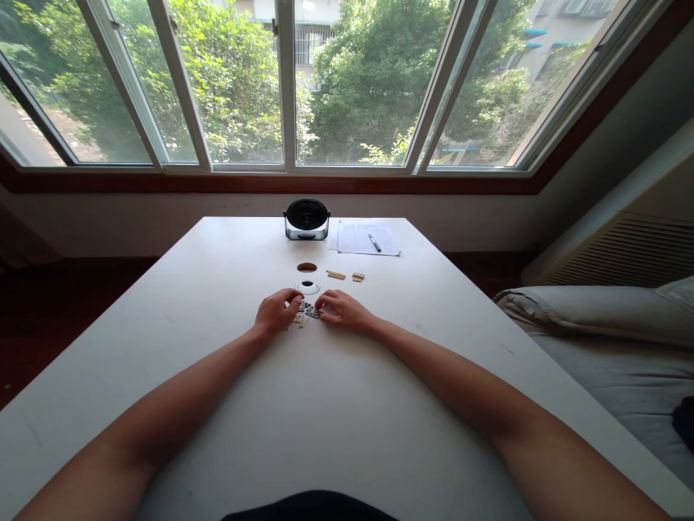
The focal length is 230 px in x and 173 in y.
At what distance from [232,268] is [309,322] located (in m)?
0.334

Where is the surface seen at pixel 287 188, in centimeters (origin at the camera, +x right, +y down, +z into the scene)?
(-47.1, -74.9, 171.4)

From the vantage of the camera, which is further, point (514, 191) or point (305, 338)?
point (514, 191)

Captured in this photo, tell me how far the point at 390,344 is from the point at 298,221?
21.87 inches

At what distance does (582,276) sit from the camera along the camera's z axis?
1851mm

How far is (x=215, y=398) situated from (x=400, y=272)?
55.6 cm

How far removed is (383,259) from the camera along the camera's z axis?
2.439ft

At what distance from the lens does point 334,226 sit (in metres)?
0.937

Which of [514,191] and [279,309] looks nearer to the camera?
[279,309]

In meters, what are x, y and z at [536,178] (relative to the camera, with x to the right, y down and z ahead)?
(1.220, -0.718, 1.711)

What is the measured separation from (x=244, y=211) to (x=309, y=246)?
865 mm

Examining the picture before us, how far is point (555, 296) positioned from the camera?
3.417 feet

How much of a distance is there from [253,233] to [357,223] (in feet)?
1.441

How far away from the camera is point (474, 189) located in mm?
1935

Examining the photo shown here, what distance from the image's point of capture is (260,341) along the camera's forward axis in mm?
385

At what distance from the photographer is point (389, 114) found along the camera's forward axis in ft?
26.277

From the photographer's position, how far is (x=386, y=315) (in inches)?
21.00

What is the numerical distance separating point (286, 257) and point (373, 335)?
423 mm

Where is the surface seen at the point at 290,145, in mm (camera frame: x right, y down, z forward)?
(-295, -789, 1124)

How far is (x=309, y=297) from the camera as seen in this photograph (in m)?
0.552
